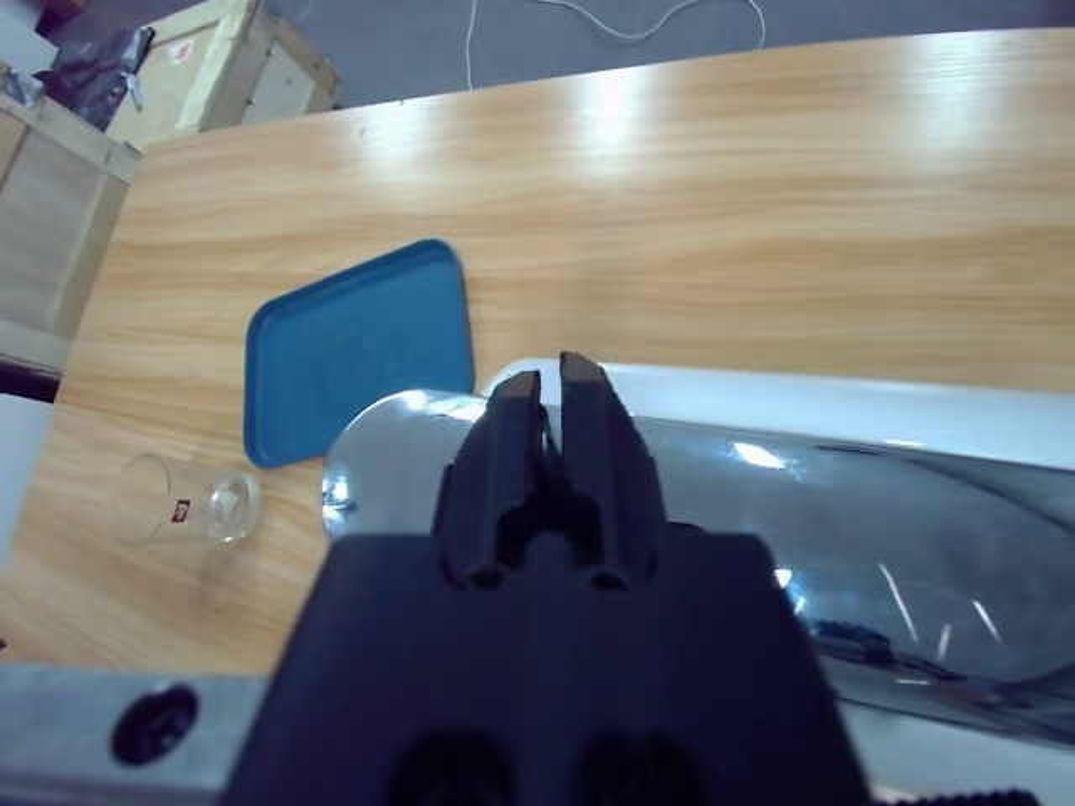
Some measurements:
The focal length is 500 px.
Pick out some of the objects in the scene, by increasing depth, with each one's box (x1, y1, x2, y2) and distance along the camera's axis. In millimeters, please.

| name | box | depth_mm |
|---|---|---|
| clear glass cup | [114, 453, 260, 542] | 383 |
| blue tray | [244, 240, 474, 467] | 431 |
| wooden crate | [0, 94, 139, 373] | 818 |
| wooden crate | [108, 0, 339, 149] | 1169 |

